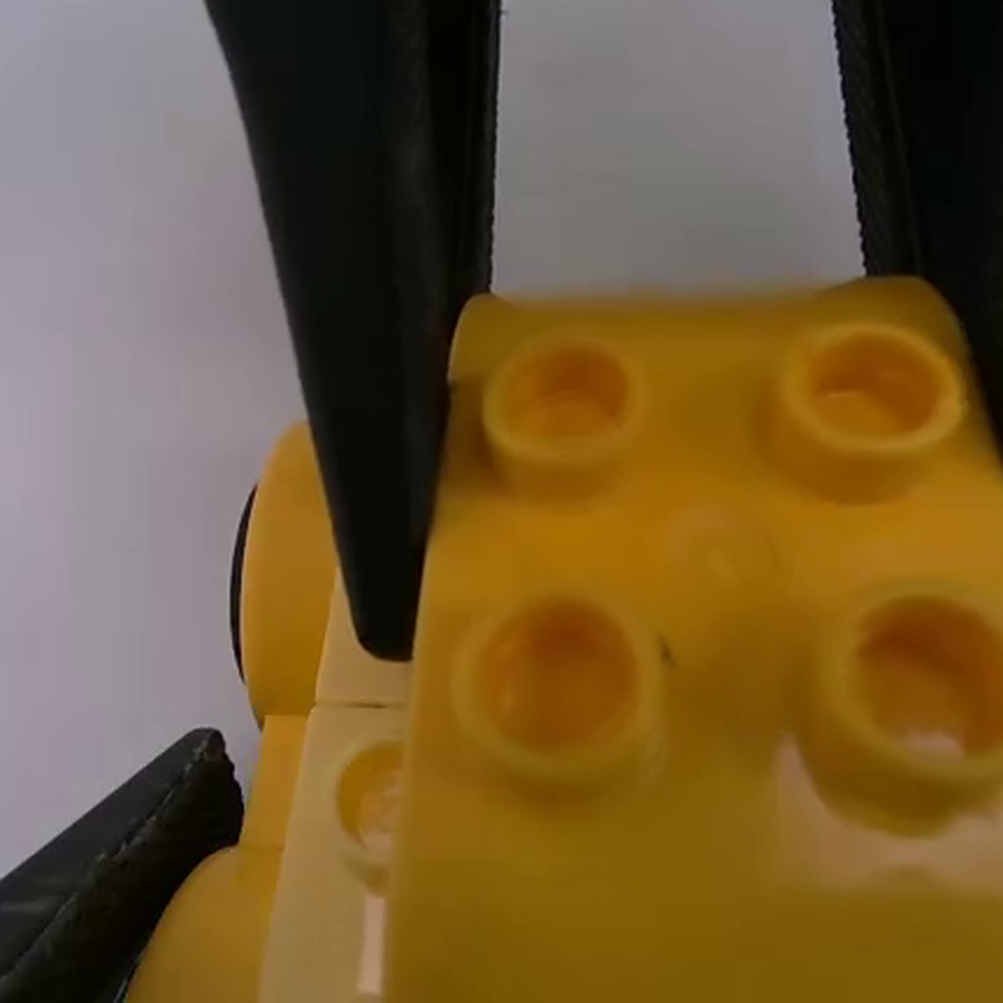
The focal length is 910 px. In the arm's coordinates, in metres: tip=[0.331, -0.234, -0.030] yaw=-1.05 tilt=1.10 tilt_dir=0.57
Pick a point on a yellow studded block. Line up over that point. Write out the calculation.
Yellow studded block: pixel (725, 563)
Going straight down, the gripper lands at: (505, 783)
Offset right in the image ≈ 0.018 m
Offset up in the image ≈ -0.002 m
Image right, in the arm's axes = (cos(yaw), sin(yaw)) = (cos(-1.05), sin(-1.05)) = (0.498, -0.867)
Image up, in the arm's axes = (-sin(yaw), cos(yaw)) = (0.867, 0.498)
Move = offset right × image right + offset up × image up = 0.018 × (0.498, -0.867) + (-0.002) × (0.867, 0.498) = (0.007, -0.017) m
Goal = tip + move = (0.331, -0.234) + (0.007, -0.017) = (0.338, -0.251) m
Length of the move = √(0.007² + (-0.017)²) = 0.018 m
Lined up before moving (within 0.02 m)? 0.018 < 0.02, so yes
